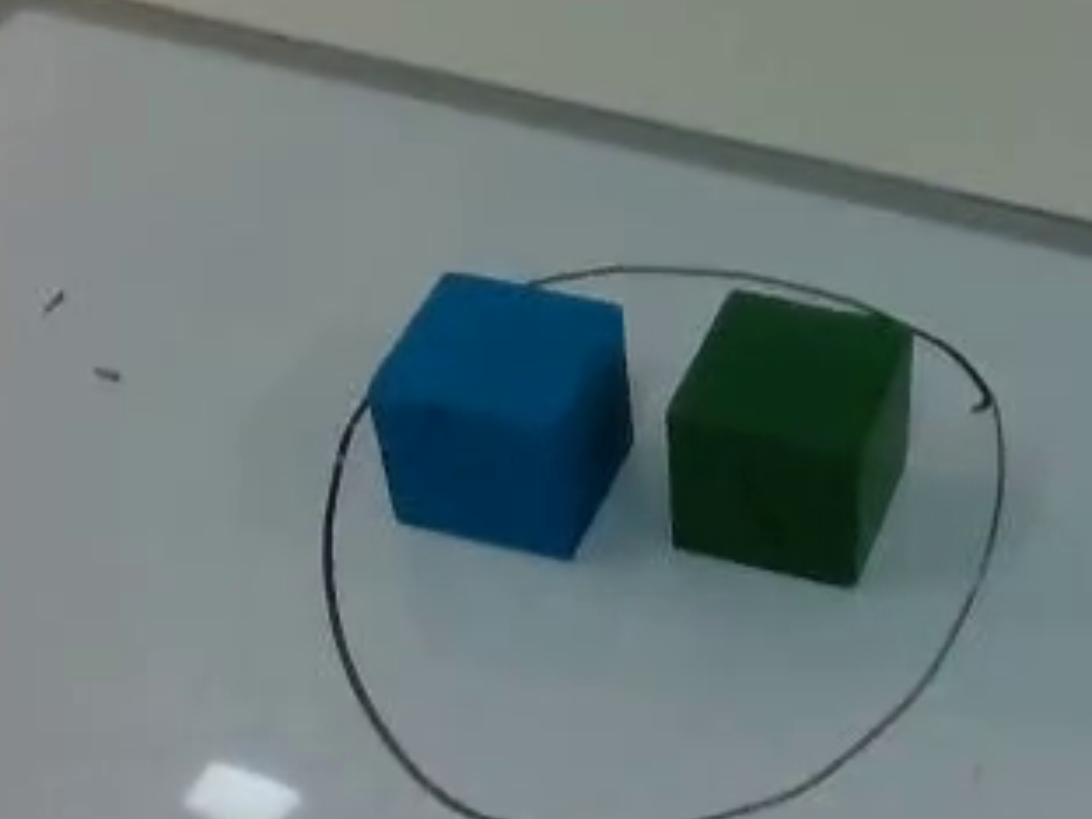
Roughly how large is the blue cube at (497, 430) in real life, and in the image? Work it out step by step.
Physical size ≈ 6.5 cm
Endpoints: (475, 537), (528, 287)
Apparent size = √((528 - 475)² + (537 - 287)²) = 256 px
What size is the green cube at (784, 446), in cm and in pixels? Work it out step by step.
Physical size ≈ 6.6 cm
Endpoints: (757, 566), (816, 307)
Apparent size = √((816 - 757)² + (566 - 307)²) = 266 px
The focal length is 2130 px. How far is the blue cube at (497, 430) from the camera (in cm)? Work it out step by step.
Distance = focal length × physical size / apparent size = 2130 × 6.5 / 256 = 54.1 cm
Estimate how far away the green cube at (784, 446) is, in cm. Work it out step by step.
Distance = focal length × physical size / apparent size = 2130 × 6.6 / 266 = 52.8 cm
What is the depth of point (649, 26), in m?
0.730
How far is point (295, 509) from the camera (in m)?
0.561
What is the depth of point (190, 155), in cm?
68.0
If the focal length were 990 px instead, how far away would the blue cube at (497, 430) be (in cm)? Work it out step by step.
Distance = focal length × physical size / apparent size = 990 × 6.5 / 256 = 25.1 cm
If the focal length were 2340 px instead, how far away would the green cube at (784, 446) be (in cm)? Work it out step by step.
Distance = focal length × physical size / apparent size = 2340 × 6.6 / 266 = 58.1 cm
